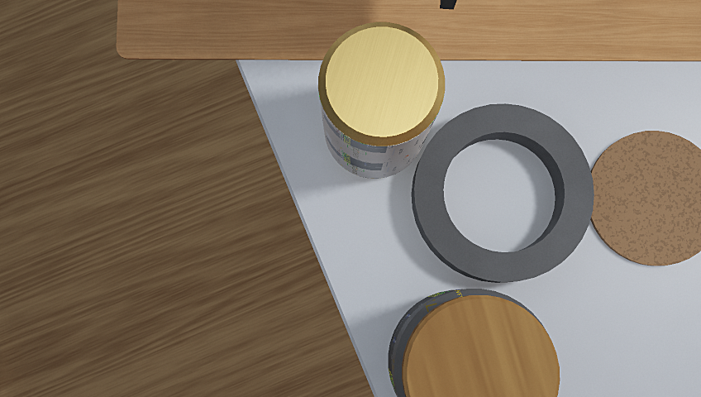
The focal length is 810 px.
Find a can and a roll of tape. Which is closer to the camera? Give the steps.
Can: at (379, 98), depth: about 41.5 cm
Roll of tape: at (558, 165), depth: about 51.0 cm
Comparison: 41.5 < 51.0
Closer: can
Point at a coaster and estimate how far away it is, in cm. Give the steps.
Pixel: (649, 198)
Endpoints: (645, 131), (645, 264)
Span in pixels = 264 - 131 = 133 px
Actual span: about 8.7 cm
Distance from the camera = focal length * actual span / span in pixels = 810 * 8.7 / 133 = 53.0 cm
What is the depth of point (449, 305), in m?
0.427
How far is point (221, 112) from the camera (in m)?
1.406
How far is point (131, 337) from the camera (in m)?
1.359
